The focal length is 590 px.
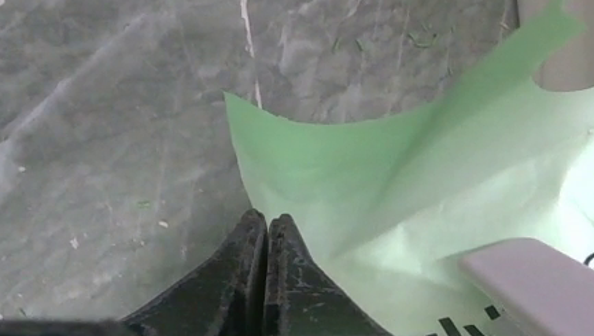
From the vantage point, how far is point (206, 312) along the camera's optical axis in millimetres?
84

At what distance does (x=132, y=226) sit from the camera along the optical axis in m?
0.250

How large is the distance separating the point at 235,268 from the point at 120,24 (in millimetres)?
168

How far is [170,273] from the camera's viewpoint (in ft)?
0.856

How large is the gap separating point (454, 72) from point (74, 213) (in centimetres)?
21.9

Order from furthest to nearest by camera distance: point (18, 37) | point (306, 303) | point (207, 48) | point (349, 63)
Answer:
point (349, 63), point (207, 48), point (18, 37), point (306, 303)

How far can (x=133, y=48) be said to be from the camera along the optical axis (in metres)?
0.243

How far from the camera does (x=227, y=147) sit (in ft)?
0.883

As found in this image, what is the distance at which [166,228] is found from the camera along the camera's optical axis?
0.258m

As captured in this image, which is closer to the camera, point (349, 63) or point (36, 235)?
point (36, 235)

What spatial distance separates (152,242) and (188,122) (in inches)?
2.11

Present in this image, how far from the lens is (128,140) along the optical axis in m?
0.245

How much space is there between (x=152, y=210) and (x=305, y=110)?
8.7 cm

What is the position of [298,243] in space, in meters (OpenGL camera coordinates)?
(0.000, -0.015, -0.118)

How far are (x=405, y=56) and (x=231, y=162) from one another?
4.57 inches

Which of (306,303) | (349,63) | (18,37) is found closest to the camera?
(306,303)

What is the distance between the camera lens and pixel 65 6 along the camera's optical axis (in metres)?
0.227

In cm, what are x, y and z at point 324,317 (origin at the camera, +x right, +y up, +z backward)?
(0.4, -2.1, -8.3)

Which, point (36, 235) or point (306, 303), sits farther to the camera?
point (36, 235)

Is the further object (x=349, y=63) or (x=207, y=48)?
(x=349, y=63)

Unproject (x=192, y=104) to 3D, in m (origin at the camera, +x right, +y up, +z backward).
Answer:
(-0.046, 0.028, -0.259)

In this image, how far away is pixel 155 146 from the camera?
25.2cm

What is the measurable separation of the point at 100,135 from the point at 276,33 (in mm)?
94
